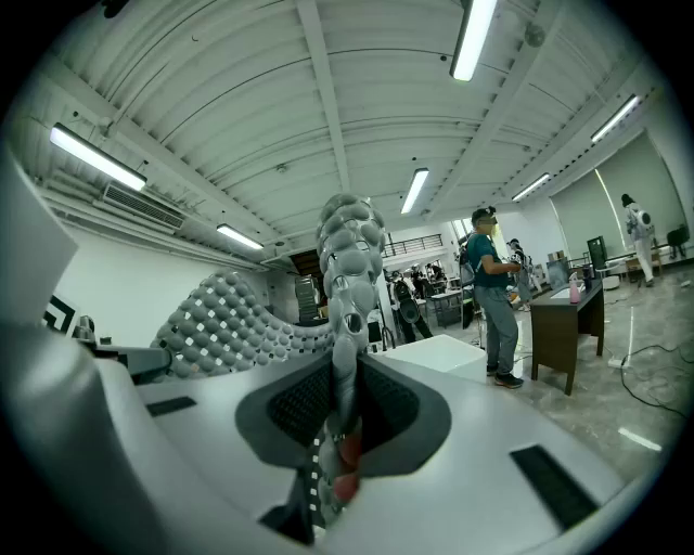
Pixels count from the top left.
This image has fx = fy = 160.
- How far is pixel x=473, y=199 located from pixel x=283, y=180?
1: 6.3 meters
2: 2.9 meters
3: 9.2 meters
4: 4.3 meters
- 4
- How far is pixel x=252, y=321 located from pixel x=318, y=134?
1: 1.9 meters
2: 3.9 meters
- 1
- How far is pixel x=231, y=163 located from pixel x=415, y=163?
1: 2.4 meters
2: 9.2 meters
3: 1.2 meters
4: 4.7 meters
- 1
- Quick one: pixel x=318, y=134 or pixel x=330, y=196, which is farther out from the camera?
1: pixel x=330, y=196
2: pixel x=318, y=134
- 1
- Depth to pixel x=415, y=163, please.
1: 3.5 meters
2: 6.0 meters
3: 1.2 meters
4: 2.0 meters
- 4
